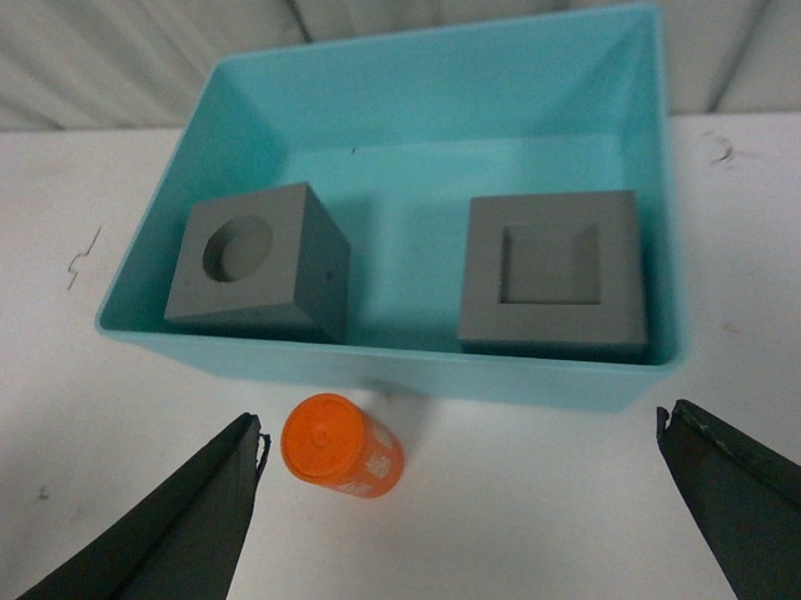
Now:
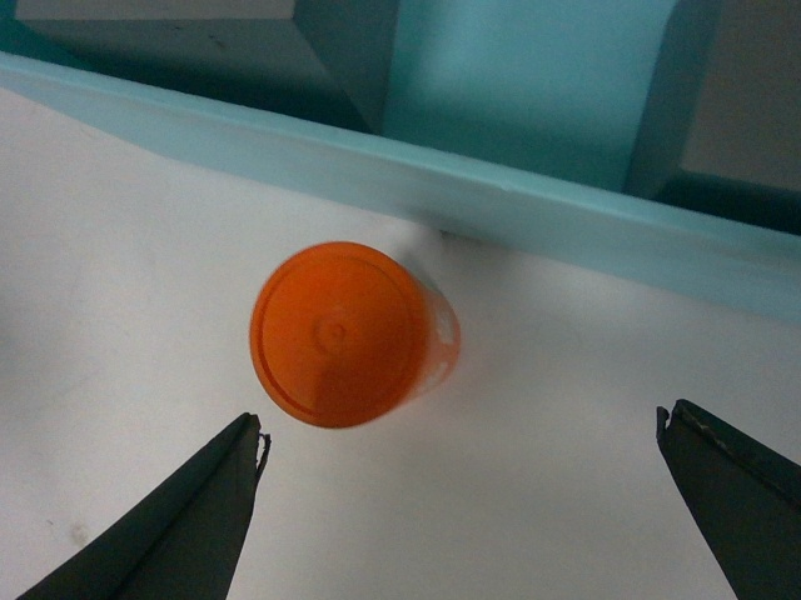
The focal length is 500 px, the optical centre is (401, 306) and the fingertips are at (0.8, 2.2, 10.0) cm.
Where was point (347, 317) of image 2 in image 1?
[327, 428]
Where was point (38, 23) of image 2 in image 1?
[174, 318]
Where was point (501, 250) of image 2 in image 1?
[420, 399]
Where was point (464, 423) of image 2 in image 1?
[411, 509]
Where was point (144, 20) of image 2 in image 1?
[225, 310]
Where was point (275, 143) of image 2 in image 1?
[287, 354]
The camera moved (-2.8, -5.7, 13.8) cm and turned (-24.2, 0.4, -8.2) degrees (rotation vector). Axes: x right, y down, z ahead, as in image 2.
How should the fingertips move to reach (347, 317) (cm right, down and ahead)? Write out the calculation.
Same point in image 1: (327, 428)
Lens distortion: small
Corrected for the turn = (327, 428) rotated by (24.2, -0.4, 8.2) degrees = (323, 202)
Shift in y = 202 - 317 = -115 px
Pixels from centre = 202 - 306 = -104 px
Depth = (focal length * move down - pixels from centre * move ahead) / shift = (500 * (-5.7) - (-104) * 13.8) / (-115) = (-2850 - (-1435.2)) / (-115) = -1414.8 / (-115) = 12.3 cm
Right of the camera = (x - centre x) * depth / focal length = (347 - 401) * 12.3 / 500 = -1.3 cm
Down from the camera = (y - centre y) * depth / focal length = (317 - 306) * 12.3 / 500 = 0.3 cm
From the fingertips = (right, down, depth) - fingertips = (-1.3, 0.3, 12.3) - (0.8, 2.2, 10.0) = (-2.1, -1.9, 2.3) cm
Between the fingers? no
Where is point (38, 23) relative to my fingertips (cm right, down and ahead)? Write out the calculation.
Same point in image 1: (174, 318)
Lens distortion: small
Corrected for the turn = (174, 318) rotated by (24.2, -0.4, 8.2) degrees = (164, 58)
Shift in x = 164 - 38 = 126 px
Pixels from centre = 164 - 401 = -237 px
Depth = (focal length * move right - pixels from centre * move ahead) / shift = (500 * (-2.8) - (-237) * 13.8) / 126 = (-1400 - (-3270.6)) / 126 = 1870.6 / 126 = 14.8 cm
Right of the camera: about -10.9 cm
Down from the camera: about -8.5 cm
From the fingertips = (right, down, depth) - fingertips = (-10.9, -8.5, 14.8) - (0.8, 2.2, 10.0) = (-11.7, -10.7, 4.8) cm
Between the fingers? no
